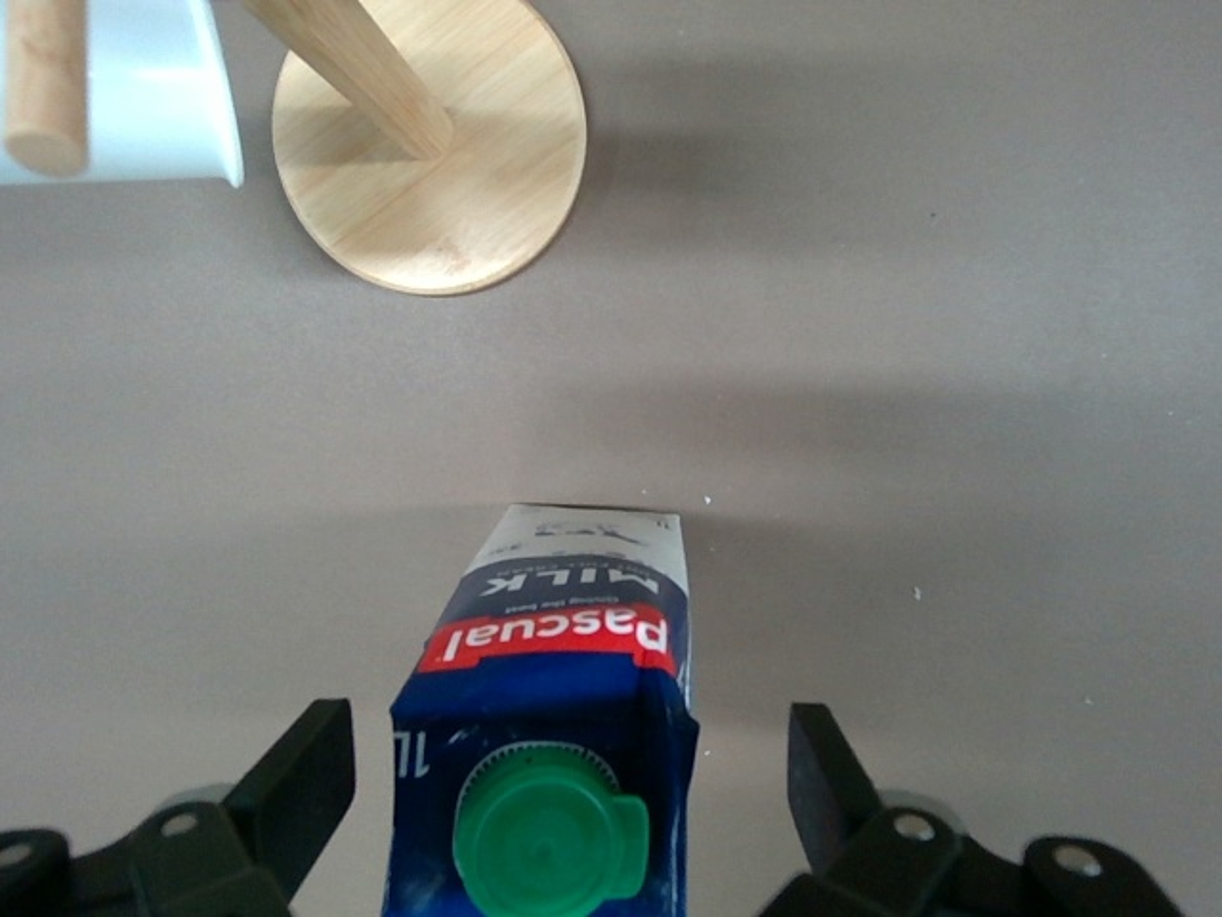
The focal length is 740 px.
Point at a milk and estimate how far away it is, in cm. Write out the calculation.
Location: (554, 652)
Edges: (392, 708), (695, 722)
Apparent size = sqrt((695 - 392)^2 + (722 - 708)^2) = 303 px
True size: about 6.0 cm
Distance from the camera = focal length * true size / apparent size = 740 * 6.0 / 303 = 14.7 cm
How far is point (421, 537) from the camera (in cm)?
33.1
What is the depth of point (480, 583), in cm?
20.4
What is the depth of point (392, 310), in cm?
31.5
